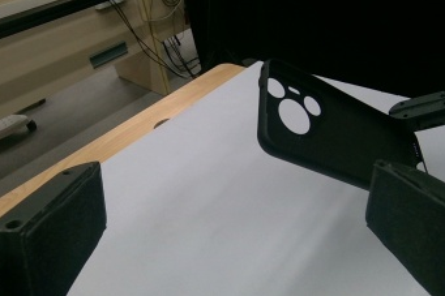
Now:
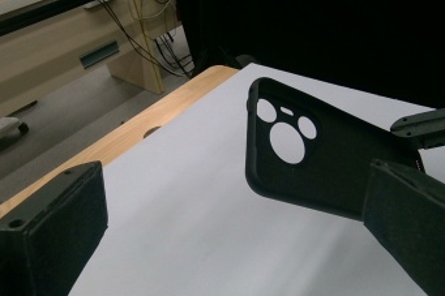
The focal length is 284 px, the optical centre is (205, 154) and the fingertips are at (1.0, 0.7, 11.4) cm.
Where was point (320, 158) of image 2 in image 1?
[324, 132]
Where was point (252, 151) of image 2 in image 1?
[263, 117]
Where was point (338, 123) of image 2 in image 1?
[341, 104]
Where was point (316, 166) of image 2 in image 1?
[320, 137]
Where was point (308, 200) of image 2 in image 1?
[314, 163]
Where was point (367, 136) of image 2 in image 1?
[367, 118]
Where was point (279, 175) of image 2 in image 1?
[288, 141]
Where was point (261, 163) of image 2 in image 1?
[271, 128]
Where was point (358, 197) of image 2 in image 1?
[360, 166]
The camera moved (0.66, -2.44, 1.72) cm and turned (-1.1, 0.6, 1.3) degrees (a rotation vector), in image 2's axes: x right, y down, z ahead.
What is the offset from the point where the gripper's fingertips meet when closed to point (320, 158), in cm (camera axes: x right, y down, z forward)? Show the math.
Match in image 1: (324, 132)
Lens distortion: small
Without the rotation = (324, 132) rotated by (1.1, -0.6, -1.3) degrees = (320, 124)
Parallax in y = 124 - 158 = -34 px
Pixels from centre = 124 - 154 = -30 px
Depth = (focal length × move down - pixels from centre × move ahead) / parallax = (284 × (-2.44) - (-30) × 1.72) / (-34) = (-692.96 - (-51.6)) / (-34) = -641.36 / (-34) = 18.9 cm
Right of the camera = (x - centre x) × depth / focal length = (320 - 205) × 18.9 / 284 = 7.7 cm
Down from the camera = (y - centre y) × depth / focal length = (158 - 154) × 18.9 / 284 = 0.3 cm
Offset = (right, down, depth) - fingertips = (7.7, 0.3, 18.9) - (1.0, 0.7, 11.4) = (6.7, -0.4, 7.5) cm
Between the fingers? no
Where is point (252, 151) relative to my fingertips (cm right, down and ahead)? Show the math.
Match in image 1: (263, 117)
Lens distortion: small
Without the rotation = (263, 117) rotated by (1.1, -0.6, -1.3) degrees = (259, 110)
Parallax in y = 110 - 151 = -41 px
Pixels from centre = 110 - 154 = -44 px
Depth = (focal length × move down - pixels from centre × move ahead) / parallax = (284 × (-2.44) - (-44) × 1.72) / (-41) = (-692.96 - (-75.68)) / (-41) = -617.28 / (-41) = 15.1 cm
Right of the camera = (x - centre x) × depth / focal length = (252 - 205) × 15.1 / 284 = 2.5 cm
Down from the camera = (y - centre y) × depth / focal length = (151 - 154) × 15.1 / 284 = -0.2 cm
Offset = (right, down, depth) - fingertips = (2.5, -0.2, 15.1) - (1.0, 0.7, 11.4) = (1.5, -0.9, 3.7) cm
Between the fingers? no
